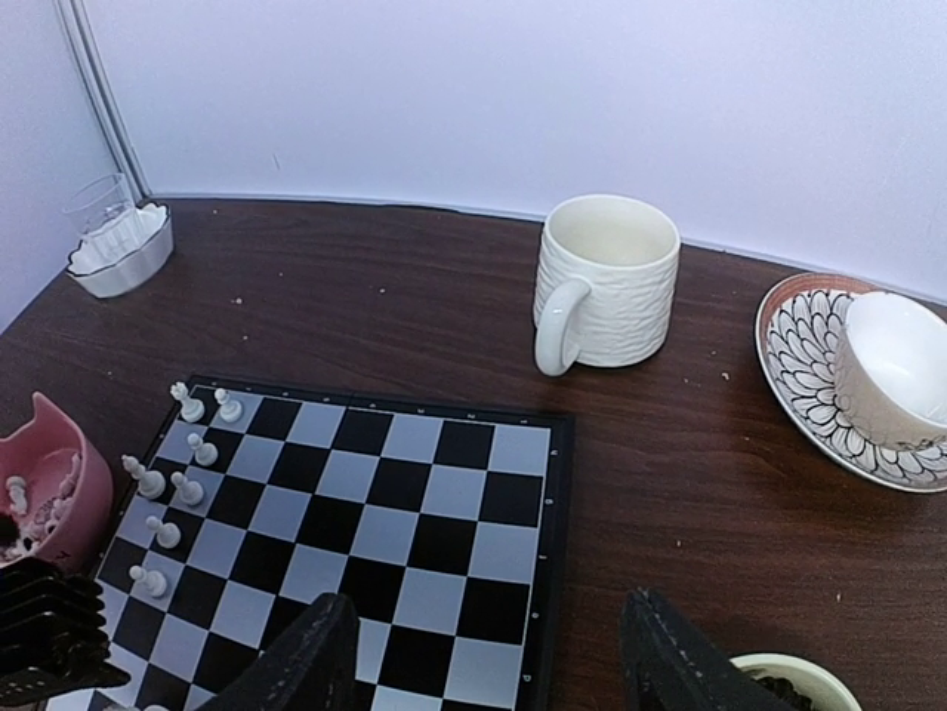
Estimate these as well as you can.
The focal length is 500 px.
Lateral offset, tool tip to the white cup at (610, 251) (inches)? right by 3.6 in
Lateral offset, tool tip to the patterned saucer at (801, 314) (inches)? right by 9.9 in
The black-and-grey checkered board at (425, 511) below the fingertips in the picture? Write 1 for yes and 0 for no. 0
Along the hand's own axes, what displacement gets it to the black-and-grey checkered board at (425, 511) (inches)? left by 1.3 in; down by 3.8 in; forward by 5.6 in
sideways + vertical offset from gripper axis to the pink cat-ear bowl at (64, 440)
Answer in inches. left by 12.9 in; down by 3.7 in
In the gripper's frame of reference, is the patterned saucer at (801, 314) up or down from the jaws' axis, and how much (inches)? down by 1.0 in
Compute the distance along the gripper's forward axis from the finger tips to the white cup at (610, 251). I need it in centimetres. 29.1 cm
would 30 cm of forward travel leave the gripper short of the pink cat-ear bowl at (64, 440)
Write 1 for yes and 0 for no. 0
